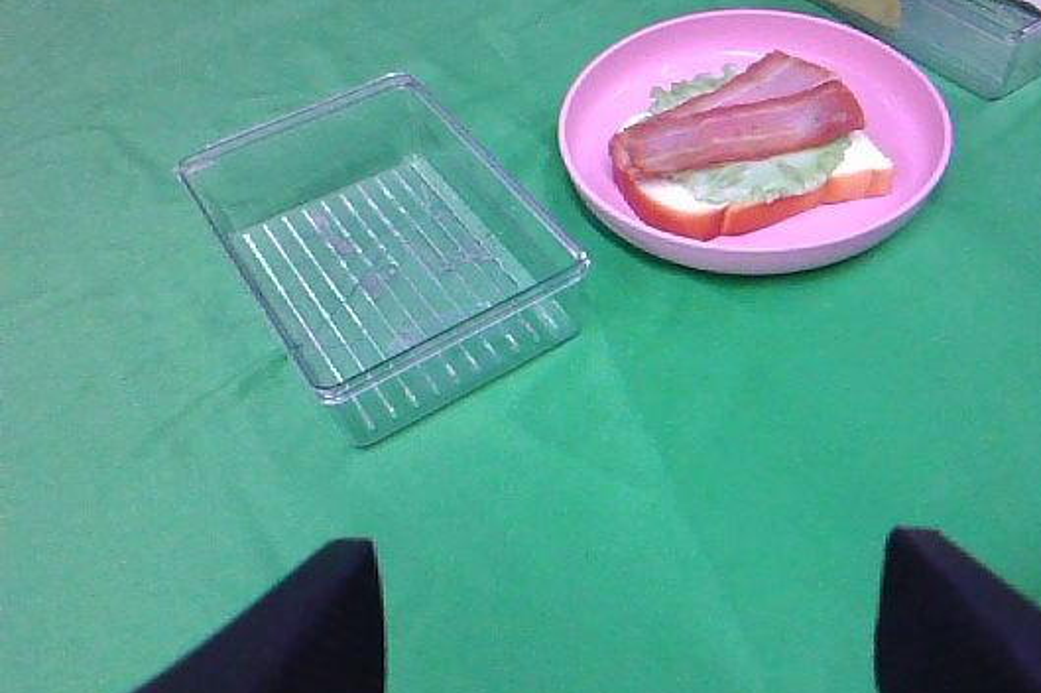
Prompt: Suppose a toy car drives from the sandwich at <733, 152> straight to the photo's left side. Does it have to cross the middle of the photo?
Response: yes

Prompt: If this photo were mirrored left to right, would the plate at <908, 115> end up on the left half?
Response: yes

